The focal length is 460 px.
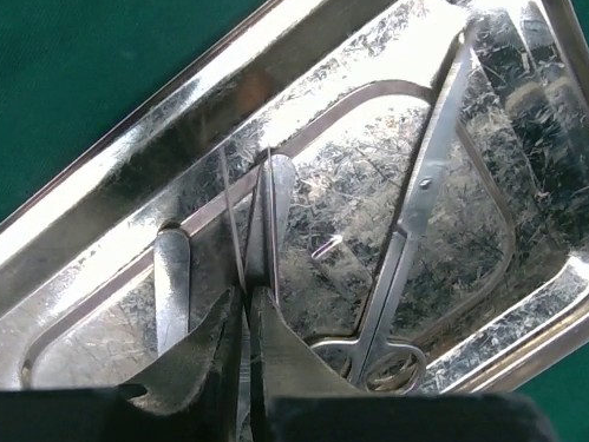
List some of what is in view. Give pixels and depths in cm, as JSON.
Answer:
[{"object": "shiny rectangular steel tray", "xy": [102, 196], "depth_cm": 13.0}, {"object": "dark green cloth", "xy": [31, 48], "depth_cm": 11.2}]

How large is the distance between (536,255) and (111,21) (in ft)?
0.515

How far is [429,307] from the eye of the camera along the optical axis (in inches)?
6.61

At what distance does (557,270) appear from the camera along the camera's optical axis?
17.2 cm

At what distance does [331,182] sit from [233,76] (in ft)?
0.140

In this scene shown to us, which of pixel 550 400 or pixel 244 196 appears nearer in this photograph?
pixel 244 196

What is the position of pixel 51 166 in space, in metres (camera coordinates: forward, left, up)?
(0.124, 0.067, 0.015)

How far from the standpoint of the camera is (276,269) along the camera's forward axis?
14.7cm

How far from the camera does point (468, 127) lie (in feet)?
0.468

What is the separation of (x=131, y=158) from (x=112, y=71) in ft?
0.078

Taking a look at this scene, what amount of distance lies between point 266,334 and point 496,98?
0.327ft

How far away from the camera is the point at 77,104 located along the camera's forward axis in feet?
0.390

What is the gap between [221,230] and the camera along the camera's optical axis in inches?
5.55

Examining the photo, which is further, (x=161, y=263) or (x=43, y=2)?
(x=161, y=263)

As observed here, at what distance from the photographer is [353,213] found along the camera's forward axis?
14.7 cm

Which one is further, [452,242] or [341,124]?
[452,242]

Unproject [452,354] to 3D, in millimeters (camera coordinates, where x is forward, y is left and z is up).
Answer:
(179, -60, -51)

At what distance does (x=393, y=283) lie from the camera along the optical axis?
160 millimetres
